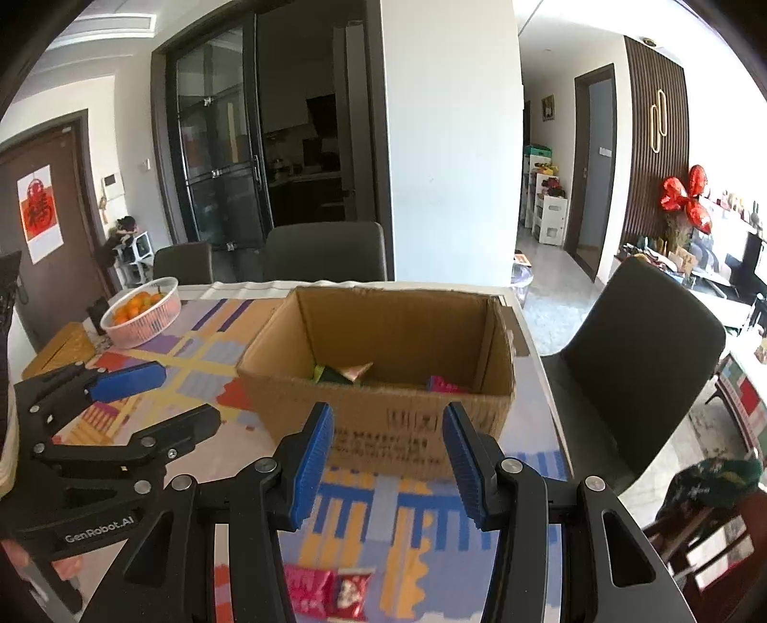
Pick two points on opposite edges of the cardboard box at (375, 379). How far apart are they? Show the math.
Real span ≈ 19.8 cm
Opposite edges: (372, 471), (378, 290)
Span in pixels = √((378 - 372)² + (471 - 290)²) = 181 px
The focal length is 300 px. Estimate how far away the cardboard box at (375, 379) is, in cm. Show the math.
Distance = focal length × real span / span in pixels = 300 × 19.8 / 181 = 32.8 cm
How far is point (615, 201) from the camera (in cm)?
171.2
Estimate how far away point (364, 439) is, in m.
0.250
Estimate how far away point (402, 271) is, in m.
1.477
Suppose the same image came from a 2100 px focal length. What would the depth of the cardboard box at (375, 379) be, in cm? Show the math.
Distance = focal length × real span / span in pixels = 2100 × 19.8 / 181 = 229.7 cm
